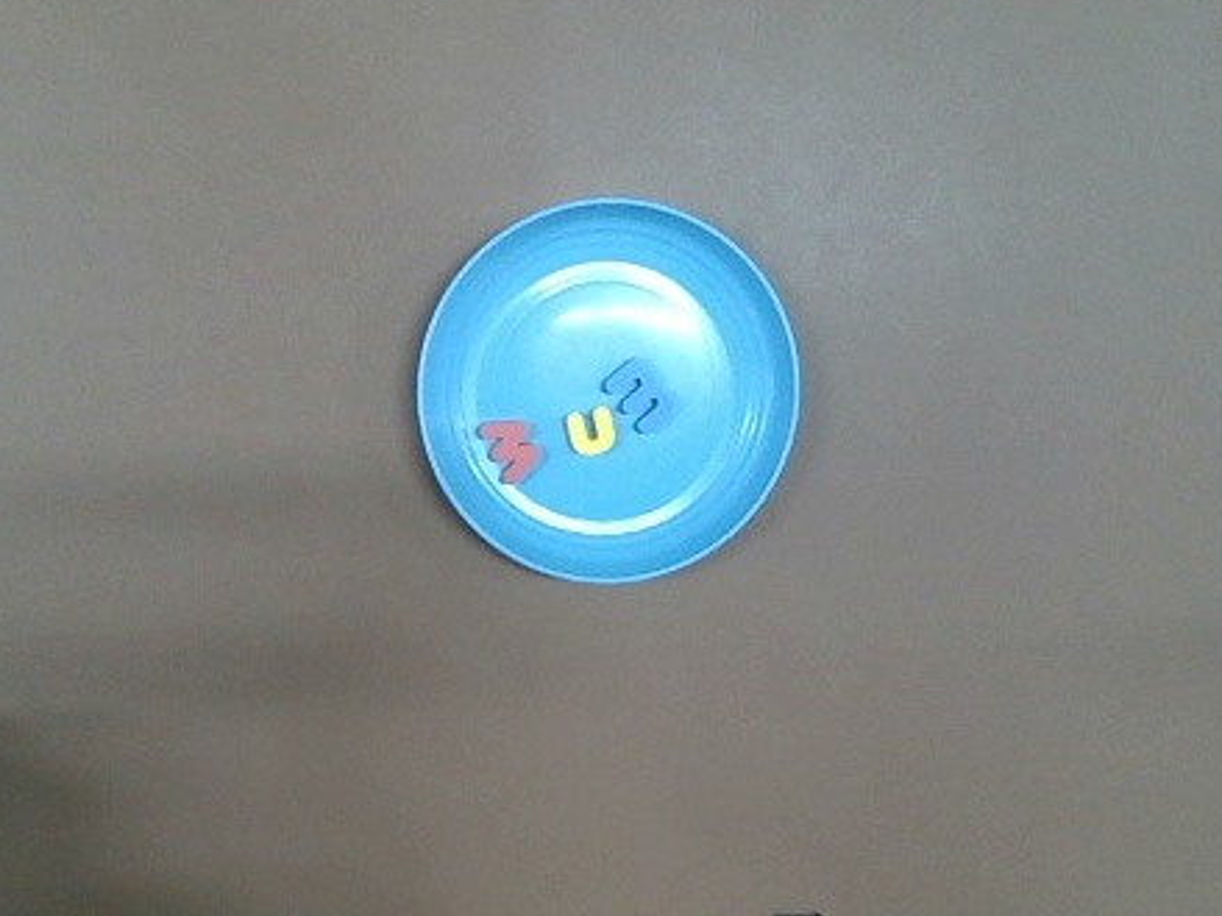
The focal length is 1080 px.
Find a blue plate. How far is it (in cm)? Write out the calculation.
Position in the image: (608, 368)
Edge pixels: (418, 391), (797, 391)
Apparent size = 797 - 418 = 379 px
True size ~ 19.7 cm
Distance = focal length * true size / apparent size = 1080 * 19.7 / 379 = 56.1 cm
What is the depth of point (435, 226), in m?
0.561
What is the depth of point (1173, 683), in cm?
61.6
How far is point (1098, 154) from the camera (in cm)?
55.9
